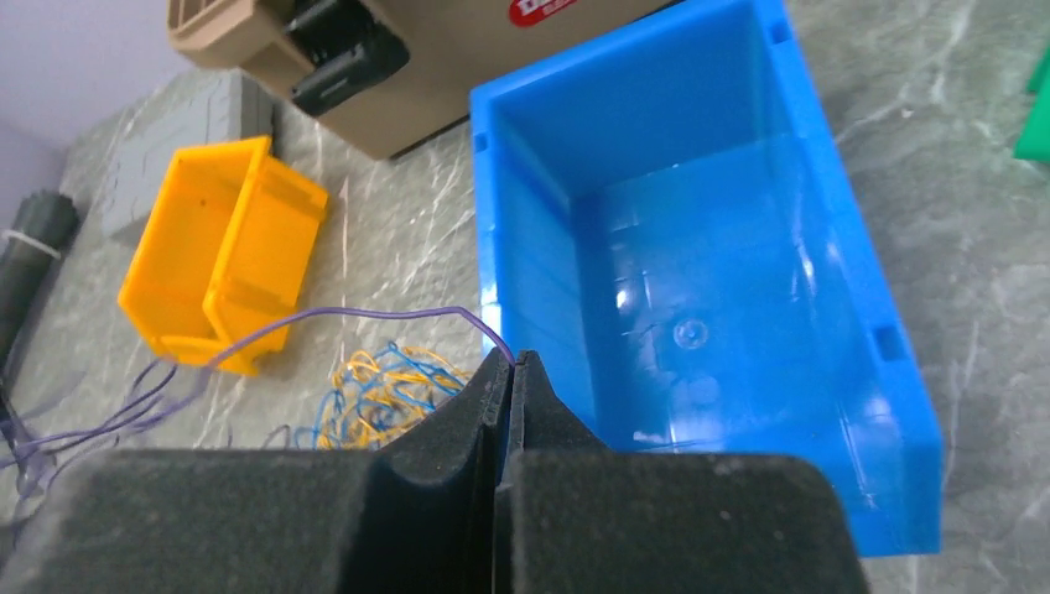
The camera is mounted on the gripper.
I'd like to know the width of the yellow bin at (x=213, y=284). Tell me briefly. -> Close to 0.135 metres.
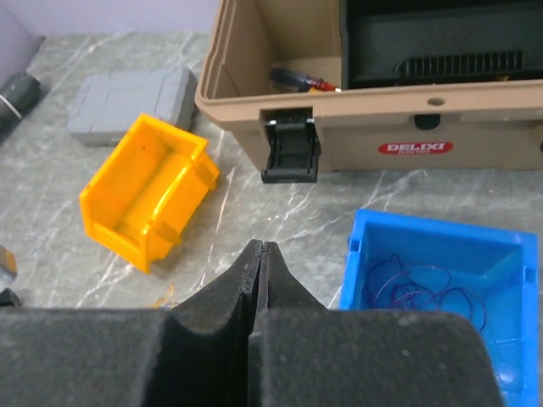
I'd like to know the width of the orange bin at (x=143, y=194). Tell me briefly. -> Close to 0.132 metres.
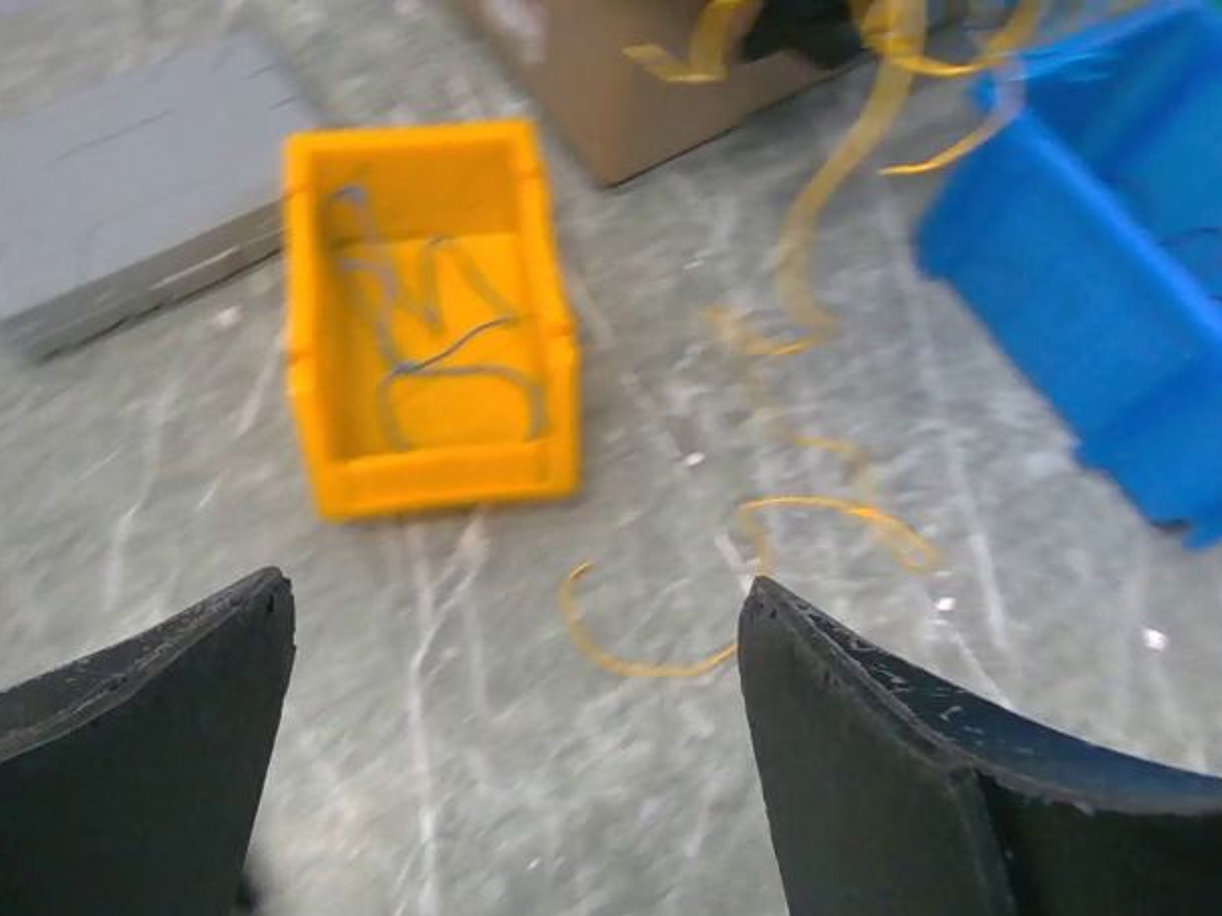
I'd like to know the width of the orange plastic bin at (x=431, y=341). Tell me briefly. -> Close to 0.121 metres.
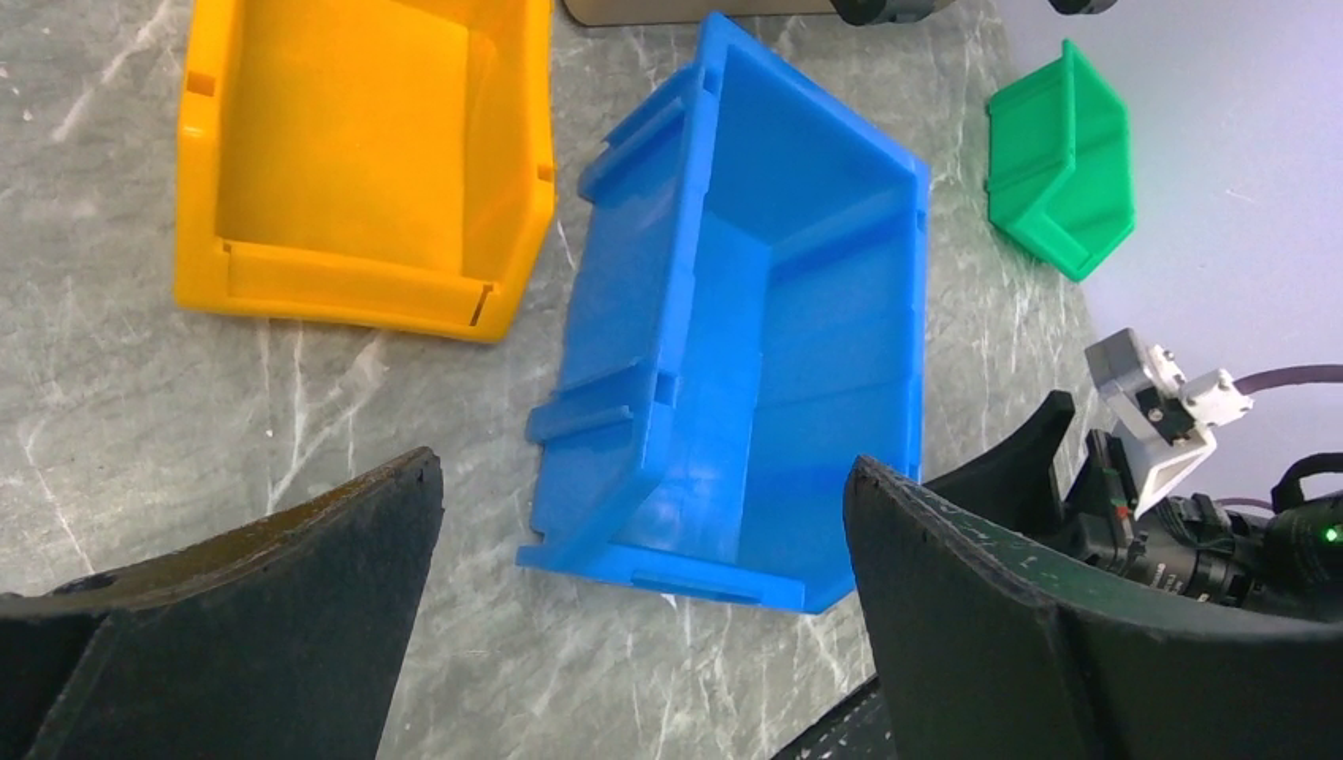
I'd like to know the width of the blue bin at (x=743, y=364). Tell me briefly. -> Close to 0.175 metres.
